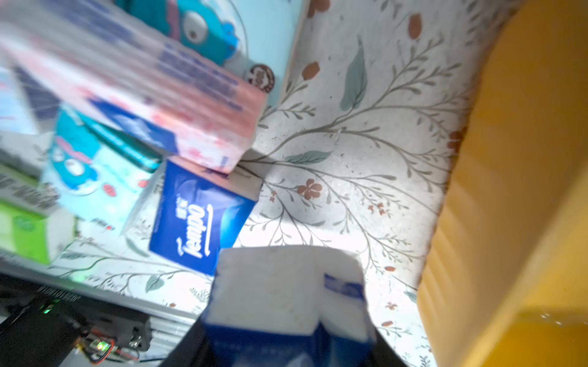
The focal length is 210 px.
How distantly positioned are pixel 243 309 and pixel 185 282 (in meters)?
0.180

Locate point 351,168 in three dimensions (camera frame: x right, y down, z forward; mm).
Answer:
(43, -7, 134)

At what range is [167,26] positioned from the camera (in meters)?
0.080

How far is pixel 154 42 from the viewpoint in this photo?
0.233 ft

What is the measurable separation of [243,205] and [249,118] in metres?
0.055

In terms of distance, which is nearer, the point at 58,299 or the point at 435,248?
the point at 435,248

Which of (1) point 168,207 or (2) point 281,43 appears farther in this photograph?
(1) point 168,207

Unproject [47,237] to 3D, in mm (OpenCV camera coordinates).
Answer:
(-178, 41, 154)

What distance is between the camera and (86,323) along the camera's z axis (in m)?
0.238

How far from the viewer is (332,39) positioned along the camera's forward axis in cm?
10.4

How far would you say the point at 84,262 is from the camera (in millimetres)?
210

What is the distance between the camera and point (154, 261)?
0.197 m

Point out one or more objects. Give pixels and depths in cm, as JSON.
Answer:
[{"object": "dark blue Tempo packet", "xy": [201, 219], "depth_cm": 12.3}]

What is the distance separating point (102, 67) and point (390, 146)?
13.6 cm

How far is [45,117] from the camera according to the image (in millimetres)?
114

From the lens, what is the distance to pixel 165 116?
7.0 cm

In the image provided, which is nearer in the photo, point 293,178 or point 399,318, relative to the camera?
point 293,178

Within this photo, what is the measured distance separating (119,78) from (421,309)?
0.711 feet
